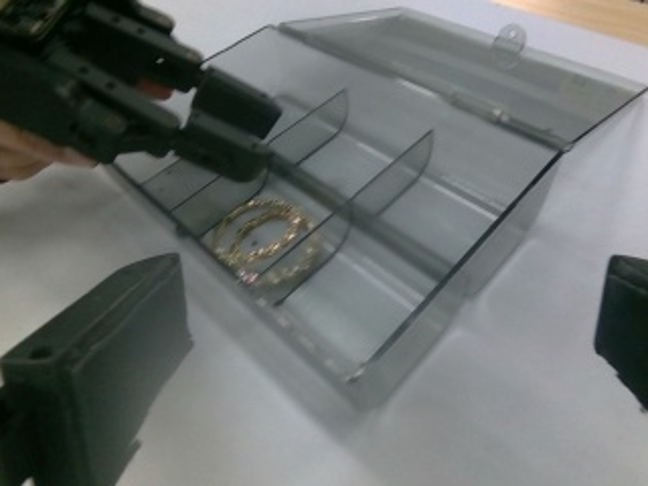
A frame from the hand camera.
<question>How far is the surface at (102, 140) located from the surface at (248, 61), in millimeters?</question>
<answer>124 millimeters</answer>
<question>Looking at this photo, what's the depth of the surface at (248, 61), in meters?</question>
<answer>0.261 meters</answer>
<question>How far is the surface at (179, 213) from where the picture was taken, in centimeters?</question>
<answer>23.4 centimeters</answer>
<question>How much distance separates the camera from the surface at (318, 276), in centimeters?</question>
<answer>19.7 centimeters</answer>
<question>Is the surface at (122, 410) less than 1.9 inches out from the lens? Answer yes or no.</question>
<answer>No</answer>
